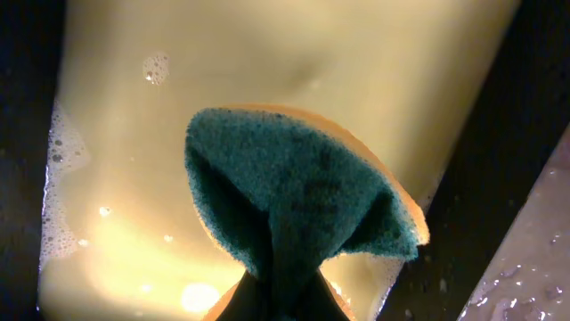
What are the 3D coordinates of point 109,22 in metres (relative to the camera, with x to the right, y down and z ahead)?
(-0.071, -0.056, 0.115)

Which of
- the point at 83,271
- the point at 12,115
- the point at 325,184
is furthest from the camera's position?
the point at 83,271

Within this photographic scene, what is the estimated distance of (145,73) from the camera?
12.1 centimetres

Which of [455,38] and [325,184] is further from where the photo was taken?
[455,38]

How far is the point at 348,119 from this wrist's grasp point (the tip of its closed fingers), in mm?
70

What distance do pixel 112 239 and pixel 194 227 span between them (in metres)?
0.04

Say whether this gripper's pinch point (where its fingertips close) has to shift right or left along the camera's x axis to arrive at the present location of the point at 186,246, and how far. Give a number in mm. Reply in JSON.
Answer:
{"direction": "left", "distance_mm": 48}

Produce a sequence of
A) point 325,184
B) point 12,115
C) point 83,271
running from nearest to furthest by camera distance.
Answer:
point 325,184 < point 12,115 < point 83,271

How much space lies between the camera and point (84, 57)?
0.12 m

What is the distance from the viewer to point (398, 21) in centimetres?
12.1

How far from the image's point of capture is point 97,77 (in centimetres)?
12.1

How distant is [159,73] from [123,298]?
117 mm

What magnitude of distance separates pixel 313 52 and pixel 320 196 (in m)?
0.07

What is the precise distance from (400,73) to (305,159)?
0.265ft

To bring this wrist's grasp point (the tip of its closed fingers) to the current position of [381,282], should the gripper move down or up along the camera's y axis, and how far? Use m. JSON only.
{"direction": "down", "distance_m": 0.029}

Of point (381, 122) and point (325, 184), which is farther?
point (381, 122)

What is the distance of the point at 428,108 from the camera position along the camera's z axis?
0.431 feet

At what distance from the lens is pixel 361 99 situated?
0.423 feet

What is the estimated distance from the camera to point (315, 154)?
7.2 cm

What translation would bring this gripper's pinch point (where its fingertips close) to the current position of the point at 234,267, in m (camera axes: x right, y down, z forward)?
(-0.025, 0.021, 0.053)

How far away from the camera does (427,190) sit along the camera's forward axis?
0.455 ft

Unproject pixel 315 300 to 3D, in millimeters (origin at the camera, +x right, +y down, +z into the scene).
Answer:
(7, 31, 65)

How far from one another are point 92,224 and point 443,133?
17.3 cm

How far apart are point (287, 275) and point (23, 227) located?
0.13 meters

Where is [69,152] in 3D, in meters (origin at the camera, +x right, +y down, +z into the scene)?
(-0.097, -0.004, 0.128)

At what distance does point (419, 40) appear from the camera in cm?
12.4
